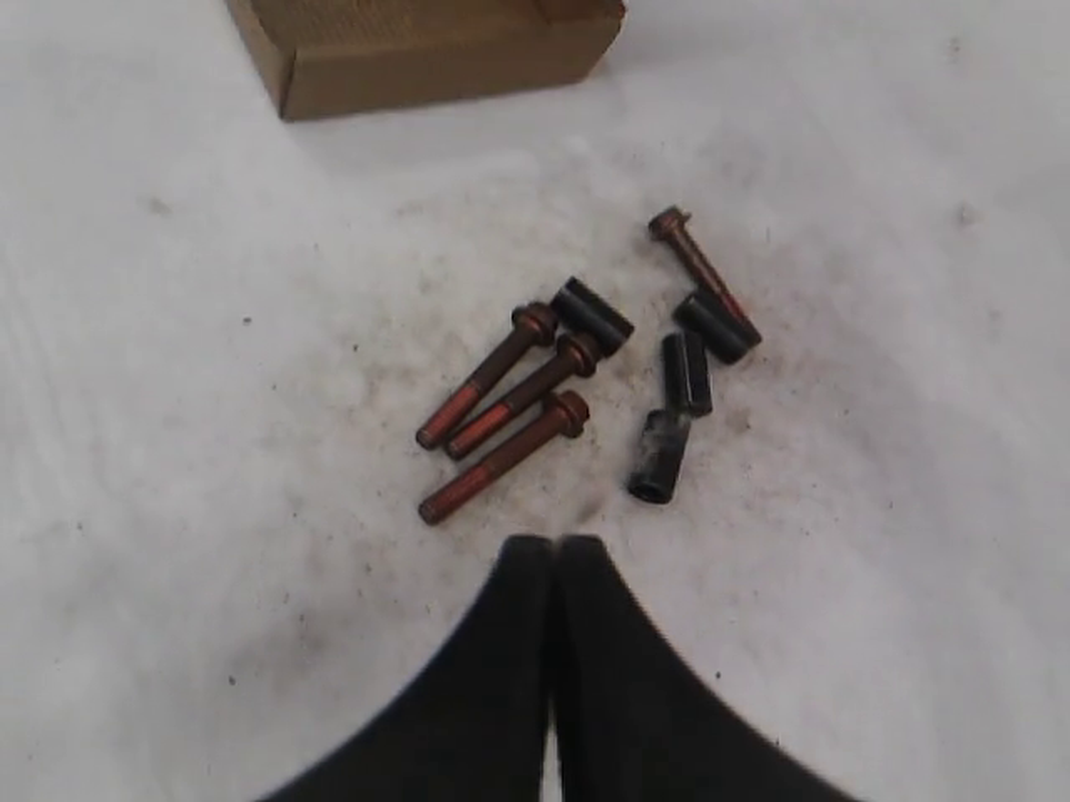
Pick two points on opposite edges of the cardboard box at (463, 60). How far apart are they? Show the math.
Actual size ≈ 15.4 cm
Edges: (254, 60), (597, 60)
Size in the image = 597 - 254 = 343 px
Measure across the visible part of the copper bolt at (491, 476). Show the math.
Actual size ≈ 7.1 cm
Edges: (435, 524), (582, 400)
Size in the image = √((582 - 435)² + (524 - 400)²) = 192 px
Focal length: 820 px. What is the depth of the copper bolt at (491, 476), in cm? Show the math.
Depth = focal length × actual size / size in the image = 820 × 7.1 / 192 = 30.3 cm
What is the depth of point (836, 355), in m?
0.390
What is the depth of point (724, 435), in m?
0.347
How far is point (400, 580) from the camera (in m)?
0.274
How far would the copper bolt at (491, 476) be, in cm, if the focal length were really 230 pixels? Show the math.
Depth = focal length × actual size / size in the image = 230 × 7.1 / 192 = 8.5 cm
